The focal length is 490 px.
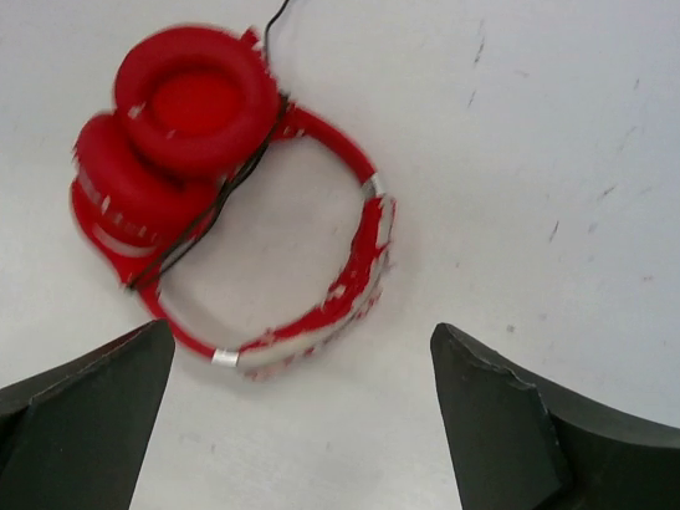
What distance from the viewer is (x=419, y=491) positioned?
0.290m

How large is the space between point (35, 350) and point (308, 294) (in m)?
0.188

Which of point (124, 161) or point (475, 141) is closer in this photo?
point (124, 161)

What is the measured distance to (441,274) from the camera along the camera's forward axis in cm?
31.4

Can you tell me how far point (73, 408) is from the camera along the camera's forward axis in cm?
9.0

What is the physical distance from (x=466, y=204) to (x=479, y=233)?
20mm

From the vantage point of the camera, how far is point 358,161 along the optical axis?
0.309 metres

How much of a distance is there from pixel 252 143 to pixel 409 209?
0.111 meters

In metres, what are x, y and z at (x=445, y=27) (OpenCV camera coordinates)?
(0.073, -0.157, 0.346)

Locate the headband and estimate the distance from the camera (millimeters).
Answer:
(352, 266), 290 millimeters

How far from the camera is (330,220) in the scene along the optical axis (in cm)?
32.3

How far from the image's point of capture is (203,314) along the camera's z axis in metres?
0.314

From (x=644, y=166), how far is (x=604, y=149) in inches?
1.05

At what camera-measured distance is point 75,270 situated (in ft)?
1.059

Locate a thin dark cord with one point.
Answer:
[225,188]

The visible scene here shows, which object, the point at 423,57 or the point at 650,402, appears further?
the point at 423,57

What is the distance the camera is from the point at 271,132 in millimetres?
300

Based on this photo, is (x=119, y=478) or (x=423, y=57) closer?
(x=119, y=478)

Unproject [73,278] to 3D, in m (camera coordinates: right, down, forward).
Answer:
(-0.181, 0.015, 0.322)
